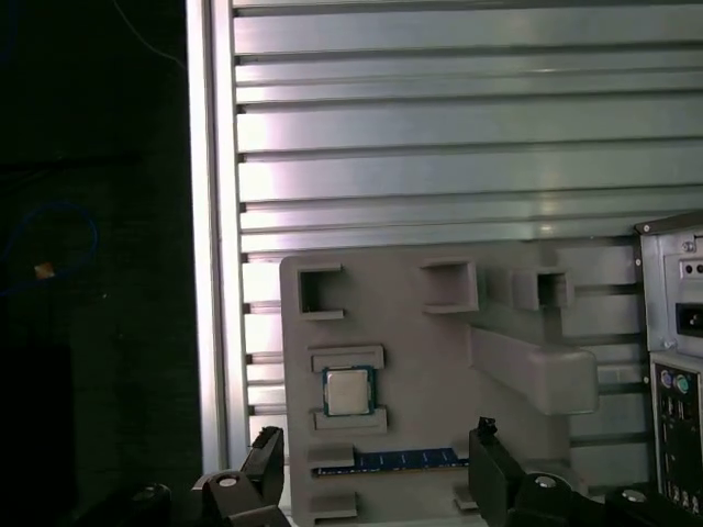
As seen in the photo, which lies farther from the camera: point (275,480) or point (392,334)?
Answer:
point (392,334)
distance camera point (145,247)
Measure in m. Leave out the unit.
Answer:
1.202
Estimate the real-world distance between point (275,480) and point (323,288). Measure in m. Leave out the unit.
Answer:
0.224
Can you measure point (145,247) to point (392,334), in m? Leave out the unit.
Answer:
1.057
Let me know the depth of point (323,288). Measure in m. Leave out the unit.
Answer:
0.341
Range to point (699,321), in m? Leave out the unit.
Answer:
0.307
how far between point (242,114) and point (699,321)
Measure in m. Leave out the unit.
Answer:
0.375
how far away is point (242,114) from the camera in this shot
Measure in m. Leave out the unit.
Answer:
0.350
